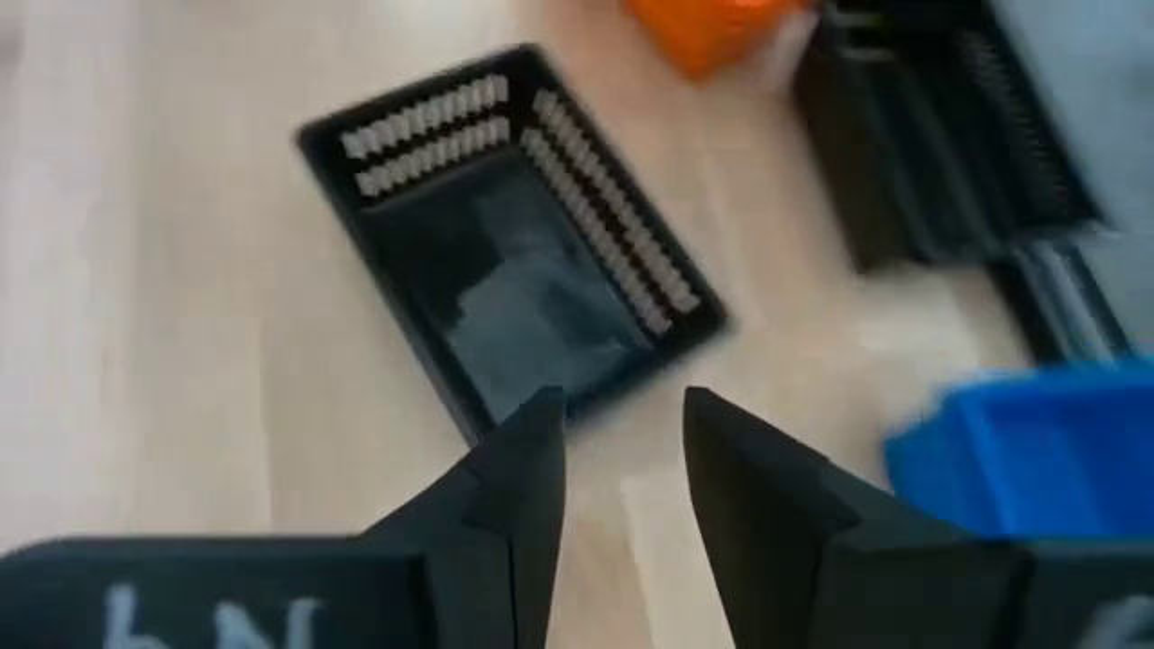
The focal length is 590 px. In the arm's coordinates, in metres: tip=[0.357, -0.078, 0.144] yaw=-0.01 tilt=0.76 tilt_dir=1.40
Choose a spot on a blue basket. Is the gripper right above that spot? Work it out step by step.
Blue basket: at (1028, 460)
Going straight down, the gripper lands at: (545, 501)
Gap right in the picture: about 0.233 m
Gap up in the picture: about 0.020 m
Picture right, in the arm's axes = (cos(yaw), sin(yaw)) = (cos(-0.01), sin(-0.01)) = (1.000, -0.010)
Picture up, in the arm's axes = (-sin(yaw), cos(yaw)) = (0.010, 1.000)
Move = gap right * picture right + gap up * picture up = 0.233 * (1.000, -0.010) + 0.020 * (0.010, 1.000) = (0.233, 0.018) m
Goal = tip + move = (0.357, -0.078) + (0.233, 0.018) = (0.590, -0.060) m
Distance to move = sqrt(0.233^2 + 0.018^2) = 0.234 m
Lined up (within 0.02 m)? 0.234 >= 0.02, so no
